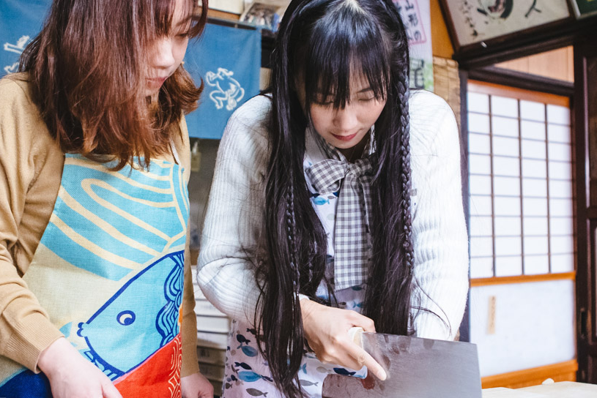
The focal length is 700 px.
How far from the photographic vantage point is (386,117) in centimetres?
155

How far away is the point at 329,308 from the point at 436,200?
14.7 inches

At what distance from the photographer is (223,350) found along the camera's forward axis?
2.96 meters

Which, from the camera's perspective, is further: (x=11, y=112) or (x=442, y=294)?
(x=442, y=294)

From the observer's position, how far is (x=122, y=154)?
1285 mm

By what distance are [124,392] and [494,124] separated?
5.18 meters

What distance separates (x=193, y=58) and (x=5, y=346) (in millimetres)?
2788

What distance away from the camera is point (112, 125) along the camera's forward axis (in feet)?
4.06

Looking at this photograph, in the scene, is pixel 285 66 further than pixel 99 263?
Yes

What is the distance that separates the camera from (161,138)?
4.61ft

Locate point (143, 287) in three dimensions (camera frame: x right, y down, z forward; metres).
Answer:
(-0.29, 0.16, 1.28)

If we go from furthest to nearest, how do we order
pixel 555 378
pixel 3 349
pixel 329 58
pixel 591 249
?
1. pixel 555 378
2. pixel 591 249
3. pixel 329 58
4. pixel 3 349

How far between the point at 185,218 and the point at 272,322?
277 millimetres

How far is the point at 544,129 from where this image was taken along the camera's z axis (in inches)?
254

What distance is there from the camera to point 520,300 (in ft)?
19.5

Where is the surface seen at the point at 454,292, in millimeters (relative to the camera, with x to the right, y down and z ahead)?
(334, 201, 1484)

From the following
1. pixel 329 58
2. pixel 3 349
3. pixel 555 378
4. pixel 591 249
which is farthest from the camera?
pixel 555 378

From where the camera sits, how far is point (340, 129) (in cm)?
142

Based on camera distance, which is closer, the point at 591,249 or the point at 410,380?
the point at 410,380

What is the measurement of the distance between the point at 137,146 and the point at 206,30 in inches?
111

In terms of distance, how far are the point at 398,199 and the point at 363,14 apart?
1.30ft

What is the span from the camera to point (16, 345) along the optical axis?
1124mm

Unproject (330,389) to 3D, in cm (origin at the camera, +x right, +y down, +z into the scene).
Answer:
(7, 40, 145)
